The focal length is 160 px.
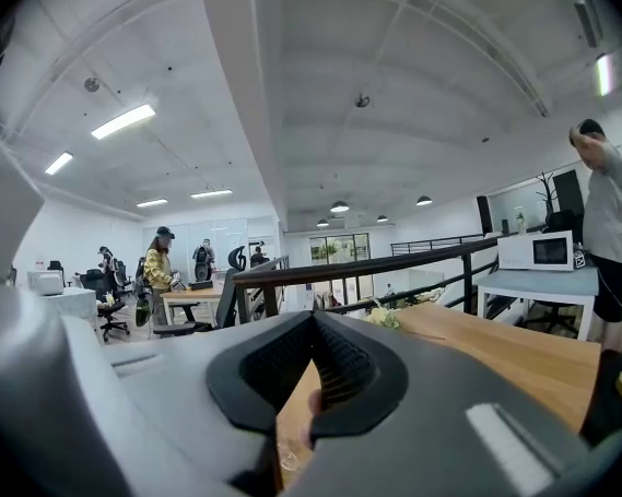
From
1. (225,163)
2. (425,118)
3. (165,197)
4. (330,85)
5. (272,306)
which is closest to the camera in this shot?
(272,306)

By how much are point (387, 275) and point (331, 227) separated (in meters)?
4.155

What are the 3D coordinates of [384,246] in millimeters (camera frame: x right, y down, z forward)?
(3388, -72, 7252)

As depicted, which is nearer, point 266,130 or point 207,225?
point 266,130

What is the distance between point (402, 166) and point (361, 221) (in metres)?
3.076

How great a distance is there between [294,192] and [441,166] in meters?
5.718

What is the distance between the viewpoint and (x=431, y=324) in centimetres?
55.5

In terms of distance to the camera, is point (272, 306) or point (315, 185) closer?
point (272, 306)

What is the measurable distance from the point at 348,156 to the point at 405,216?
439.9cm

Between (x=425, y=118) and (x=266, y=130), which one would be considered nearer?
(x=266, y=130)

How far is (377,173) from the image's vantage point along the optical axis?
5.233 m

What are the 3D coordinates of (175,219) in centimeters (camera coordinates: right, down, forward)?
(-506.9, -101.4, 514.1)

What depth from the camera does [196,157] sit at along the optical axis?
356.8cm

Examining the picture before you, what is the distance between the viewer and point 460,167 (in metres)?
3.977

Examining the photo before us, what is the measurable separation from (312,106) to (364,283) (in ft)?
28.806

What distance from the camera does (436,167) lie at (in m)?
4.738

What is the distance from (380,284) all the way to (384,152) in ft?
23.046

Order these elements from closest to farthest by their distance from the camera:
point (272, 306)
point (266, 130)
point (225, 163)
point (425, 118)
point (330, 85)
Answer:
point (272, 306)
point (266, 130)
point (330, 85)
point (425, 118)
point (225, 163)

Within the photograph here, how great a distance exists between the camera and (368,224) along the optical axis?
733.8cm

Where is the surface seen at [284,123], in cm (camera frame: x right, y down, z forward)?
(-56.6, -257.1, 287.3)

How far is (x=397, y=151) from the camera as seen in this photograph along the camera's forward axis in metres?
3.949

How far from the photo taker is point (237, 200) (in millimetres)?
5381

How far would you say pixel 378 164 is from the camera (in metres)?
4.667
